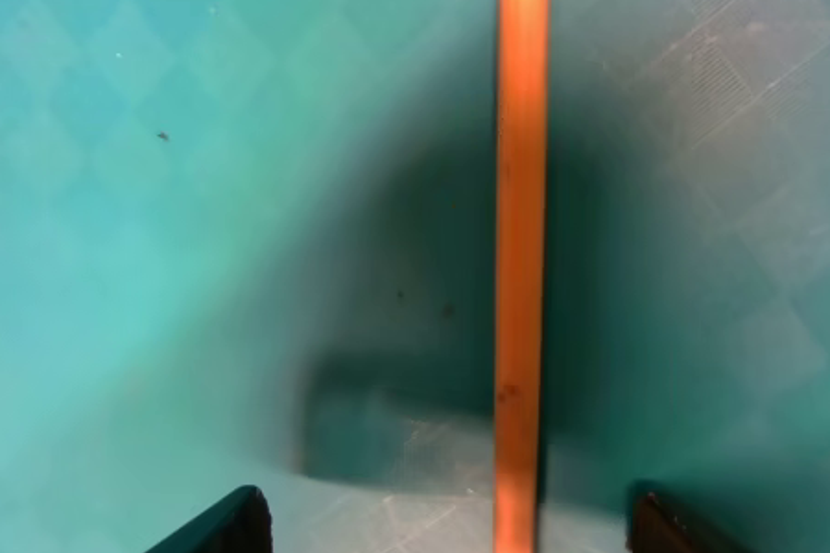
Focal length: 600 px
How much should the hand move in the plane perpendicular to the gripper's axis to point right at the wooden stick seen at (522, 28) in centimetres? Reply in plain English. Answer: That's 1.0 centimetres to the right and 7.1 centimetres up.
How far must you still advance to be level with the wooden stick in centimetres? Reply in plain English. Answer: Roughly 2.3 centimetres.
